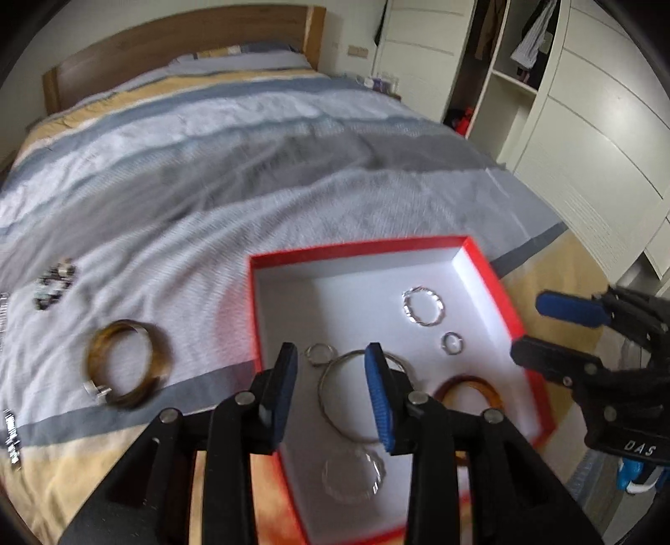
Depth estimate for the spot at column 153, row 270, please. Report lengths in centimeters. 19.8 cm
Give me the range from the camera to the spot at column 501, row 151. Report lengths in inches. 53.2 in
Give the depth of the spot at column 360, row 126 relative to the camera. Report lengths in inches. 18.0 in
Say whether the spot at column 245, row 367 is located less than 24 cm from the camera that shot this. Yes
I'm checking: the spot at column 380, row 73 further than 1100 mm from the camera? Yes
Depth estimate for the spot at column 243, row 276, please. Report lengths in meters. 0.209 m
